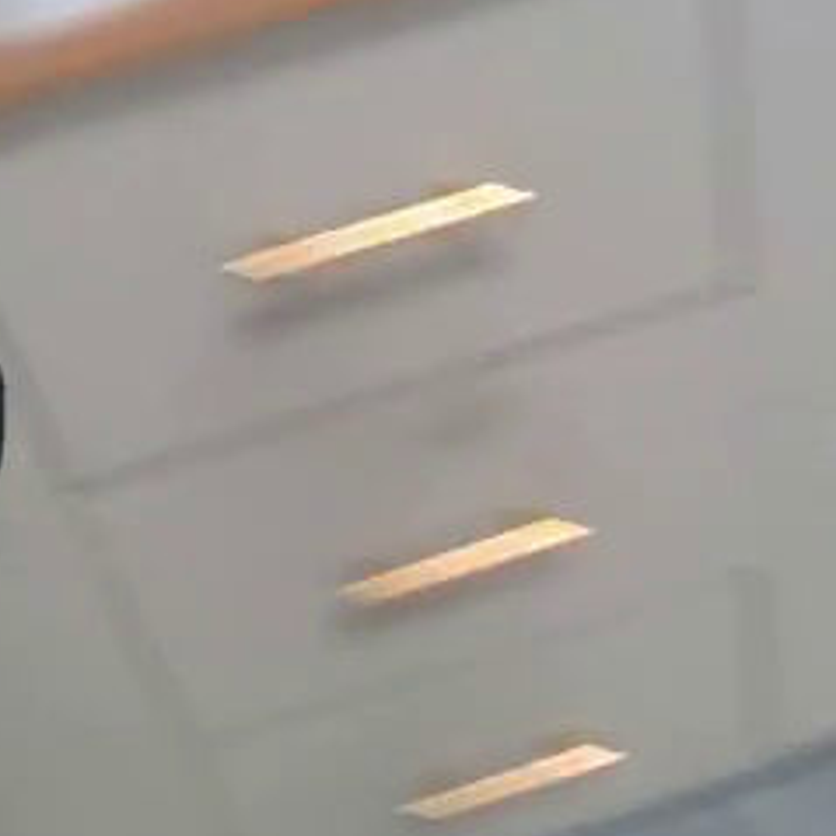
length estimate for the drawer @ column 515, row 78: 362 millimeters
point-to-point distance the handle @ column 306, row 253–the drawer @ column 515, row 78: 131 millimeters
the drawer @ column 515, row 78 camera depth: 543 millimeters
